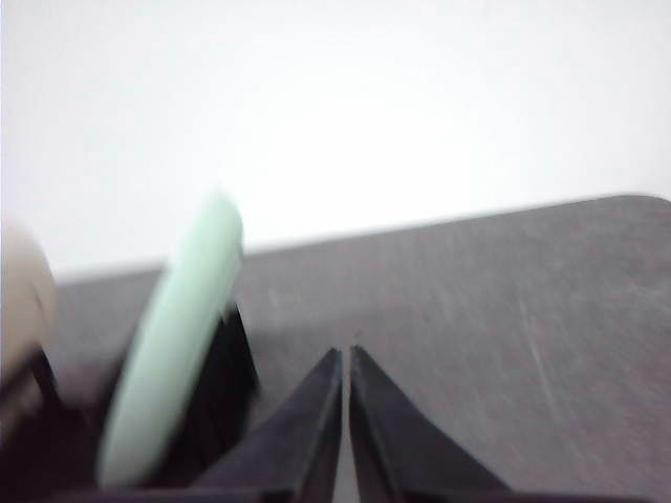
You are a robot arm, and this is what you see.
Say the depth of the surface at (53, 156).
(A) 71.1 cm
(B) 43.3 cm
(A) 71.1 cm
Camera distance of the green plate at (173, 347)?
(A) 5.8 cm
(B) 11.9 cm
(C) 24.5 cm
(C) 24.5 cm
From the camera, how far is the white plate at (21, 304)?
(A) 34.7 cm
(B) 21.8 cm
(C) 55.2 cm
(A) 34.7 cm
the depth at the surface at (417, 475)?
(A) 3.3 cm
(B) 7.0 cm
(B) 7.0 cm
